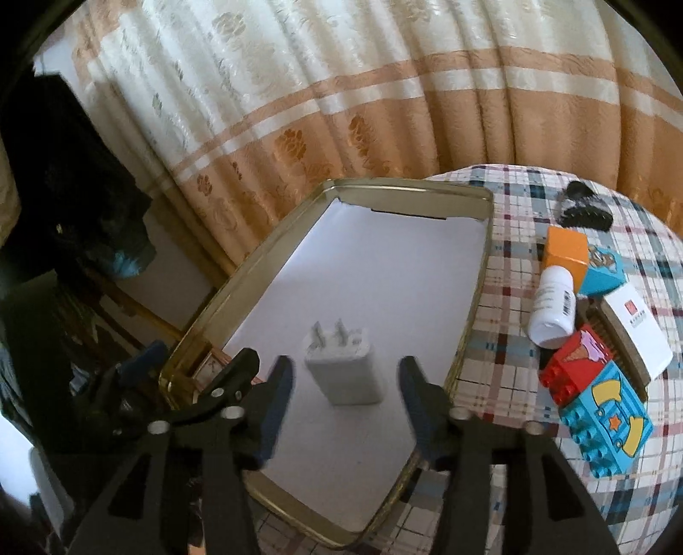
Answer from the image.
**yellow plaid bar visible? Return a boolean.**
False

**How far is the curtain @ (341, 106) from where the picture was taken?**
35.6 centimetres.

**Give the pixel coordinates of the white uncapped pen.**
White uncapped pen not visible.

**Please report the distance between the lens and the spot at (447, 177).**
30.9 centimetres.

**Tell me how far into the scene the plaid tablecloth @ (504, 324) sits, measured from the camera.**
17.2 centimetres.

